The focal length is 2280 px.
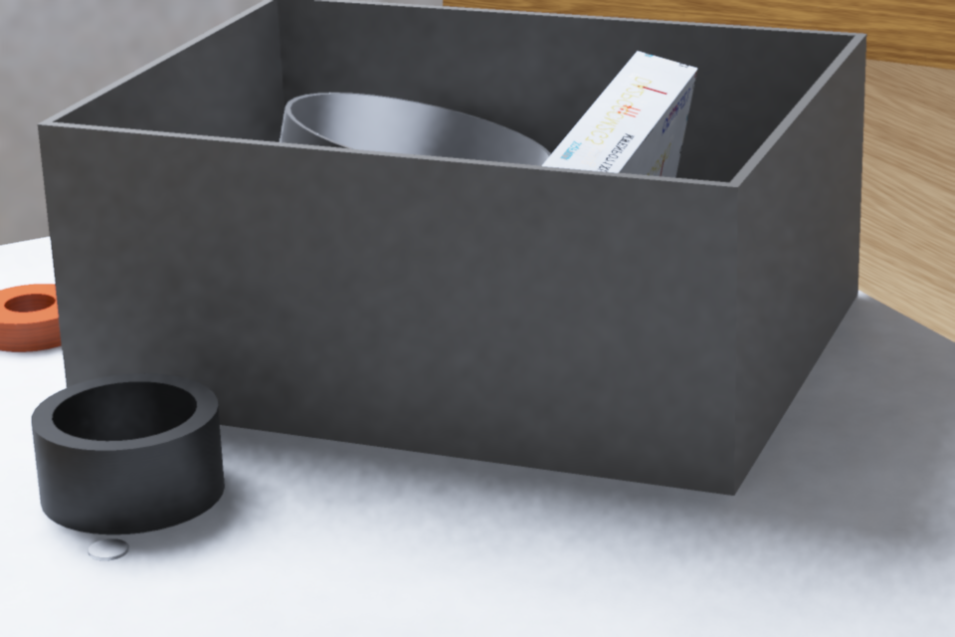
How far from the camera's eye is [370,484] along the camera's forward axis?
1.220m

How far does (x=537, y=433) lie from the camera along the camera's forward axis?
1.223m

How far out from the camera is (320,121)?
4.795 ft

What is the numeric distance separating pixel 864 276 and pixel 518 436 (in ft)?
7.750

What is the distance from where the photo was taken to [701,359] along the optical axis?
117.1cm

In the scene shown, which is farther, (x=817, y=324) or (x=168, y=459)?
(x=817, y=324)

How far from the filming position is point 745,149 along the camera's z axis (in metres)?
1.438

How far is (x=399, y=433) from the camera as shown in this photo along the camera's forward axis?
1.255 m

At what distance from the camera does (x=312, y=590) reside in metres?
1.113

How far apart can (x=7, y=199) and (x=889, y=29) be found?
302.0 centimetres

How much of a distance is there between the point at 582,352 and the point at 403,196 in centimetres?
12.5

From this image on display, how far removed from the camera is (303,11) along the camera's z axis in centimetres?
151.5

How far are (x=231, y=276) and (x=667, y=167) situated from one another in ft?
0.901

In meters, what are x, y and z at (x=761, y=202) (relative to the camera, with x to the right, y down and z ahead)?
(0.147, -0.060, 1.180)

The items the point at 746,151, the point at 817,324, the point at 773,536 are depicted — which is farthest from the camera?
the point at 746,151

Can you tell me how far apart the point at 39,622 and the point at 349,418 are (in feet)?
0.781

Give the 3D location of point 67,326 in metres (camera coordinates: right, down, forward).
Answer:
(-0.236, 0.005, 1.311)

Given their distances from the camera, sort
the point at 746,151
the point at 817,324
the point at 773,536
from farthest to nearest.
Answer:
the point at 746,151 → the point at 817,324 → the point at 773,536

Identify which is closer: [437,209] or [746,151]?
[437,209]

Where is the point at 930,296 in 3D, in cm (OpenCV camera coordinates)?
(68.1, -3.4, 343.1)

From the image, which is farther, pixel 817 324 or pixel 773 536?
pixel 817 324

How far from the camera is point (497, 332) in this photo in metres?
1.209

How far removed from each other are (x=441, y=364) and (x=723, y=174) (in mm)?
304
